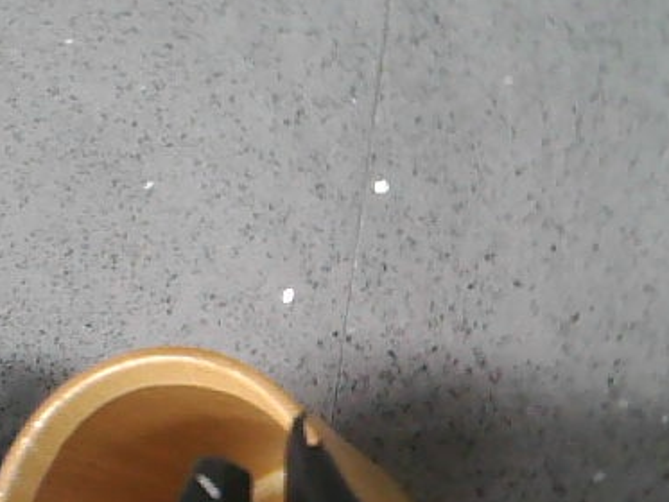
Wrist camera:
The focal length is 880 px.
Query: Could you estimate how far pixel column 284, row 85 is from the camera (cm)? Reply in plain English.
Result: I'd estimate 37.6 cm.
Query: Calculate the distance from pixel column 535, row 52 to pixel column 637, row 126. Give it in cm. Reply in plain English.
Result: Around 4.9 cm.
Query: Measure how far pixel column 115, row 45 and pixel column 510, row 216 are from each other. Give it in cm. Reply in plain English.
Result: Roughly 20.2 cm in a straight line.
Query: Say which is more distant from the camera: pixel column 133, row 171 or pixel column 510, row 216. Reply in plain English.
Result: Pixel column 133, row 171, I'd say.
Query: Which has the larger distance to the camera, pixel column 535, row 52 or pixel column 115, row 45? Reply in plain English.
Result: Pixel column 115, row 45 is further away.
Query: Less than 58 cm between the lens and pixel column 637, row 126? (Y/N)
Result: Y
